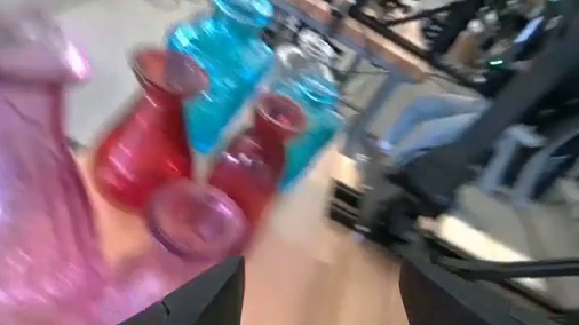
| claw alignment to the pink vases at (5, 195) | left 111 mm, up 16 mm |
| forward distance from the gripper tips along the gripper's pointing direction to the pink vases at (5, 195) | 25 mm |
